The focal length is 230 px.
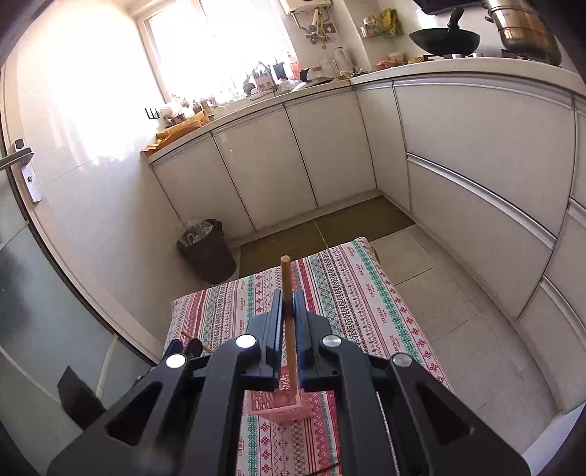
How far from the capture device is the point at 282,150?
44.61 inches

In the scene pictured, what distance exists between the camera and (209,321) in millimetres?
544

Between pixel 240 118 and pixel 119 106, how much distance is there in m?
0.70

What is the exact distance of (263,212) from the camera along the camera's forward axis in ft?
4.32

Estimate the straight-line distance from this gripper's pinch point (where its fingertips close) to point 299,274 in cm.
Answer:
46.5

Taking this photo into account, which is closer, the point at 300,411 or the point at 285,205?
the point at 300,411

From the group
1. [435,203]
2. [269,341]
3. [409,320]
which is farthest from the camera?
[435,203]

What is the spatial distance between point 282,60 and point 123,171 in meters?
1.38

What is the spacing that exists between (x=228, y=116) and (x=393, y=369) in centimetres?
120.0

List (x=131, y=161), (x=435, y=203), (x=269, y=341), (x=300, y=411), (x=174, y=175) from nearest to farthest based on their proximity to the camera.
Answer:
1. (x=269, y=341)
2. (x=300, y=411)
3. (x=435, y=203)
4. (x=131, y=161)
5. (x=174, y=175)

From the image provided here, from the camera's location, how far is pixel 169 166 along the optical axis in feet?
3.53

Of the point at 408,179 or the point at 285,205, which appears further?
the point at 285,205

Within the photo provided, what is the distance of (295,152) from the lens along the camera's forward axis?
1.15 metres

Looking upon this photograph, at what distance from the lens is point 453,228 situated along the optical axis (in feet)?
2.24

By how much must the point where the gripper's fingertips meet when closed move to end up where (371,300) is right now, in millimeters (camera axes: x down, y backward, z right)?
(88, -322, 175)

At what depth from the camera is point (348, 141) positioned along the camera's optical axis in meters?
1.15

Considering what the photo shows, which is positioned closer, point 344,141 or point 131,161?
point 131,161

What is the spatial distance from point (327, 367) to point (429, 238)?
3.612 feet

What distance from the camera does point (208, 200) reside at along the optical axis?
1.22 metres

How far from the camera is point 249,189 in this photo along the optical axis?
4.030 ft

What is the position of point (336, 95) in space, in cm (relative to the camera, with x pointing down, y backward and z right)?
(-78.1, -99.1, 24.9)

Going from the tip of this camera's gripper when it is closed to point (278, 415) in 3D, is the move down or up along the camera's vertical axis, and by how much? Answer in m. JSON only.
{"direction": "down", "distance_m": 0.224}

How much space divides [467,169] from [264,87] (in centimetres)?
139.8

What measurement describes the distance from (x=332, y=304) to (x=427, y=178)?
0.66 meters

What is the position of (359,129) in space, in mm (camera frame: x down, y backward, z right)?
(-634, -1111, 398)

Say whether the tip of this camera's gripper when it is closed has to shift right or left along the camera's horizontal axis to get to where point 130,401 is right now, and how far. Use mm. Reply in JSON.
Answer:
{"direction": "left", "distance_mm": 47}

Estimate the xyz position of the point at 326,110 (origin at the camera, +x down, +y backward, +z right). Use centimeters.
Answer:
(-70.0, -103.7, 19.9)
